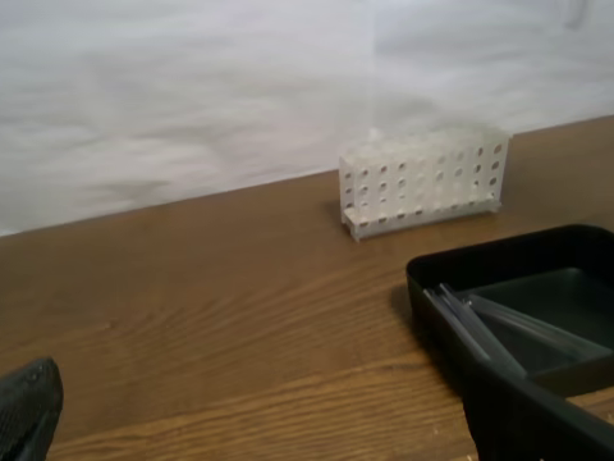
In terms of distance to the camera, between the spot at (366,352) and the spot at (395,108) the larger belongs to the spot at (395,108).
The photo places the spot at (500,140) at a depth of 0.48 m.
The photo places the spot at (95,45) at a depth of 0.50 m.
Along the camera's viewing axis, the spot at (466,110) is 0.69 m out.
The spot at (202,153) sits 0.60 m from the camera.
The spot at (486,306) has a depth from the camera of 0.37 m.
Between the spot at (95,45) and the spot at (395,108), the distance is 0.43 m.
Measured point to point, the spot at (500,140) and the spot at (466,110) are 0.23 m apart.
